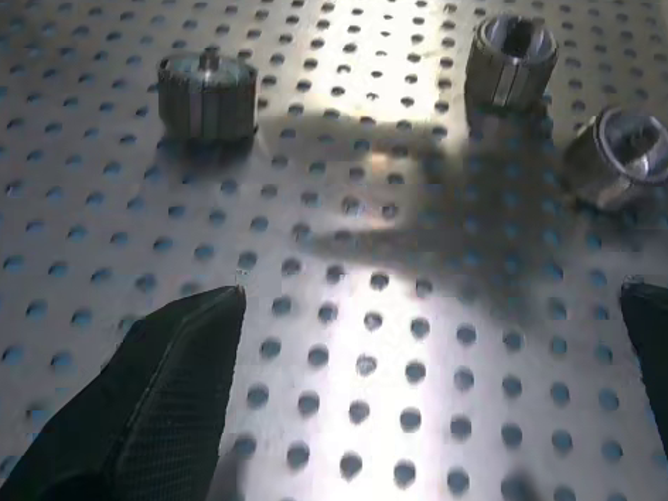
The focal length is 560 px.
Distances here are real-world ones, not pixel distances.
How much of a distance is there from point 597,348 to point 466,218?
0.208ft

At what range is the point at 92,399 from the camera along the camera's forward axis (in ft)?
0.224

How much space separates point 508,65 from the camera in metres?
0.220

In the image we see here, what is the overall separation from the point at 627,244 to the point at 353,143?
11.1 centimetres

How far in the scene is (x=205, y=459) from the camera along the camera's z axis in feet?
0.269

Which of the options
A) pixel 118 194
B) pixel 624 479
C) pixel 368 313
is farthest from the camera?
pixel 118 194

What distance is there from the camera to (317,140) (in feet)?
0.749

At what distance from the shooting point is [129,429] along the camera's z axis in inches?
2.49

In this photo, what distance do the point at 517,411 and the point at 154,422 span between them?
12.0 cm

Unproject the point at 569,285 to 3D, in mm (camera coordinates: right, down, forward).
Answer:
(79, 12, 182)

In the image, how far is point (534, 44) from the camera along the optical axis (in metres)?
0.227

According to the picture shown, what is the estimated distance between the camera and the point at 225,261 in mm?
193

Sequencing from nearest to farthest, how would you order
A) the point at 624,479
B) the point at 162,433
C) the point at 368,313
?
the point at 162,433 → the point at 624,479 → the point at 368,313

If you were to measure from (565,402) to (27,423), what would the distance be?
0.501 feet

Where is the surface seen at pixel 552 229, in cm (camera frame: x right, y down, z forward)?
(7.9, -0.7, 19.6)

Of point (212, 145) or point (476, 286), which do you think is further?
point (212, 145)

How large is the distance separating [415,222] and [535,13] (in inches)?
6.09

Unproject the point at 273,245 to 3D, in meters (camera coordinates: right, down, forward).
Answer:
(-0.021, -0.002, 0.197)

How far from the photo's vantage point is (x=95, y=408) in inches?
2.63

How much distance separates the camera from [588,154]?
19.6cm

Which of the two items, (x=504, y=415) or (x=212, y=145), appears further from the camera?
(x=212, y=145)

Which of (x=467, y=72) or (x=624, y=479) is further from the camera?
(x=467, y=72)

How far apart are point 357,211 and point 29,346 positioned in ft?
0.373
